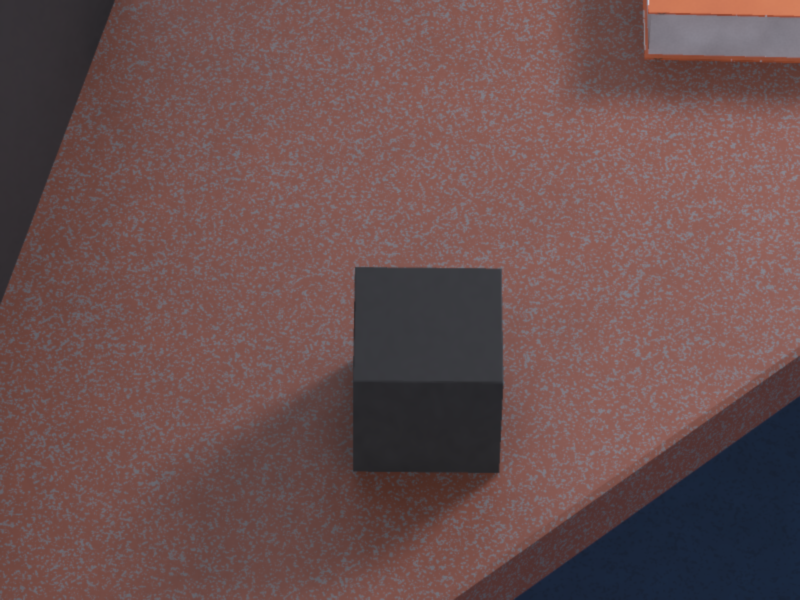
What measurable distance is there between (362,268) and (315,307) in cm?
5.9

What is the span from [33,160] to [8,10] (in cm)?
8.9

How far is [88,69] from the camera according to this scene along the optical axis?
56.51 inches

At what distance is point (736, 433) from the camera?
135.6cm

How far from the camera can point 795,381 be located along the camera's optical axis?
1.363 metres

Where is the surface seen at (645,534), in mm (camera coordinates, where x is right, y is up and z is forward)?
(156, -149, 2397)

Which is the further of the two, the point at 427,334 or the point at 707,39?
the point at 707,39

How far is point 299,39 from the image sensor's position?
56.98 inches

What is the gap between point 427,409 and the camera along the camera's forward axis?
4.221 ft

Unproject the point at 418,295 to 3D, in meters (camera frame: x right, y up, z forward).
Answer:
(0.006, 0.002, 1.299)

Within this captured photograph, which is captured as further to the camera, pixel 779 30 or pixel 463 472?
pixel 779 30

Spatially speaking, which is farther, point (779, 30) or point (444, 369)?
point (779, 30)

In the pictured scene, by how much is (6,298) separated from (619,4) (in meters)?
0.272

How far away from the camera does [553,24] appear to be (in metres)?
1.453

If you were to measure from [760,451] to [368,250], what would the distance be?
1095 mm

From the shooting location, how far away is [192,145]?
1.412 meters

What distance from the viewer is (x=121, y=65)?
1.438m
